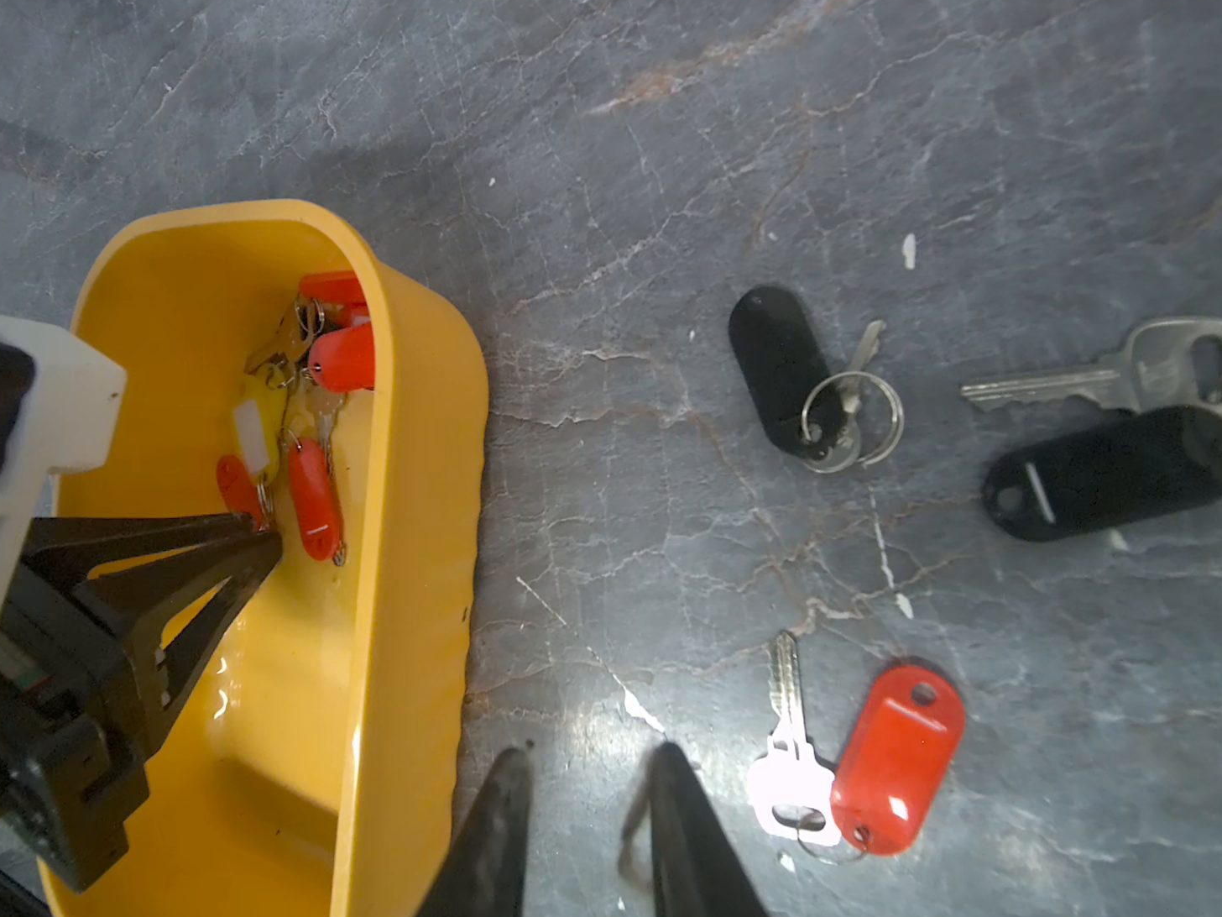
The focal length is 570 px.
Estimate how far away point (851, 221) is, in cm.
16.1
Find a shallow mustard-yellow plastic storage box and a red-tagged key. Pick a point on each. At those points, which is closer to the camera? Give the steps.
Shallow mustard-yellow plastic storage box: pixel (289, 831), depth ≈ 24.3 cm
Red-tagged key: pixel (911, 723), depth ≈ 14.9 cm
Depths: 14.9 < 24.3
Closer to the camera: red-tagged key
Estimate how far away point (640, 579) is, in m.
0.185
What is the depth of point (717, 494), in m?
0.175
